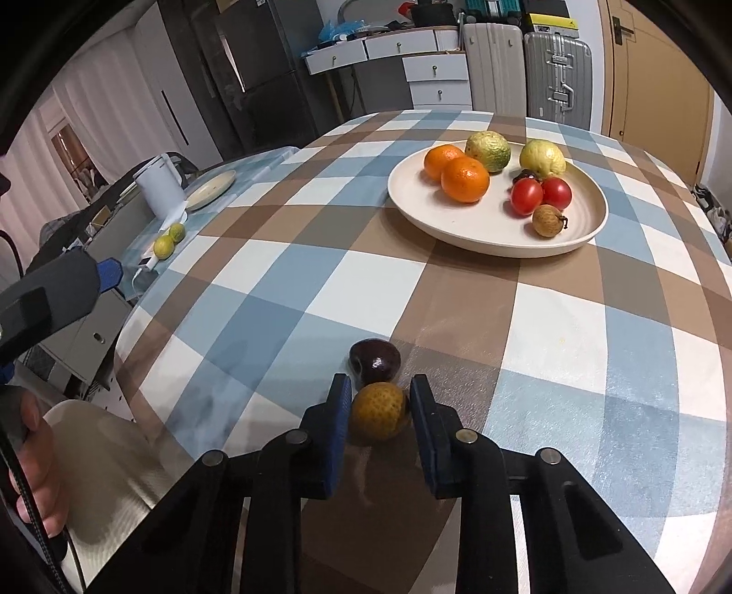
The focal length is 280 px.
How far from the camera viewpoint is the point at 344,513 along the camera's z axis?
11.5cm

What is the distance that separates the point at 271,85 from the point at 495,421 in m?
2.499

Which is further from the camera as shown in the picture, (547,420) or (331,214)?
(331,214)

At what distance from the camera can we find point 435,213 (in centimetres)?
23.5

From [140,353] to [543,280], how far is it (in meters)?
0.384

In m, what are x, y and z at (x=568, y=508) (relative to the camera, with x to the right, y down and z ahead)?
(0.051, 0.052, 0.049)

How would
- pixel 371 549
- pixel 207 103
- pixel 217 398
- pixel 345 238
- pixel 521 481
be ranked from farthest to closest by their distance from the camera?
pixel 207 103
pixel 345 238
pixel 217 398
pixel 371 549
pixel 521 481

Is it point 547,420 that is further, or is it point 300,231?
point 300,231

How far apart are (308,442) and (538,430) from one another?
0.375 ft

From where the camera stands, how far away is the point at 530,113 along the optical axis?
1.199m

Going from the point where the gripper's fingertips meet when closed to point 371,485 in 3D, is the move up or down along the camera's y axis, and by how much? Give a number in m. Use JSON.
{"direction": "down", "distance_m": 0.048}

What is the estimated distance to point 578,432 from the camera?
0.112m

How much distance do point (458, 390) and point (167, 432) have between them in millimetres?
215

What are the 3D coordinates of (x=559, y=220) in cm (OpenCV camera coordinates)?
(13.8, -7.4, 17.4)

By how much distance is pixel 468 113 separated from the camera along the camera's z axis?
0.455 metres

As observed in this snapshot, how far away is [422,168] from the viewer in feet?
0.884

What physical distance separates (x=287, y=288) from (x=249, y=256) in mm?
86

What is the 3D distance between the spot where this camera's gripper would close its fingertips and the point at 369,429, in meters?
0.018

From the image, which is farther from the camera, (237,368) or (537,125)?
(537,125)

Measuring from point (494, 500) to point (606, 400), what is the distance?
12.0cm

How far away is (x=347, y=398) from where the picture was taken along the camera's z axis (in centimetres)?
11.1

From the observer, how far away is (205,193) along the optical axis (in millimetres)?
728

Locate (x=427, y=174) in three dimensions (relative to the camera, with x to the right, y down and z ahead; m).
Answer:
(0.050, -0.148, 0.266)

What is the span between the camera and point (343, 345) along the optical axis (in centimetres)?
17.6

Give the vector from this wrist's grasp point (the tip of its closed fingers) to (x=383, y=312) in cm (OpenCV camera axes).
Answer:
(0.2, -3.9, 5.6)

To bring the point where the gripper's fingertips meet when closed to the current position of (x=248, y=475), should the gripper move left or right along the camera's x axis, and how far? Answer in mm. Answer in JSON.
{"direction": "left", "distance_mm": 38}

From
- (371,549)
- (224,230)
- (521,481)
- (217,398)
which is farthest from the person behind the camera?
(224,230)
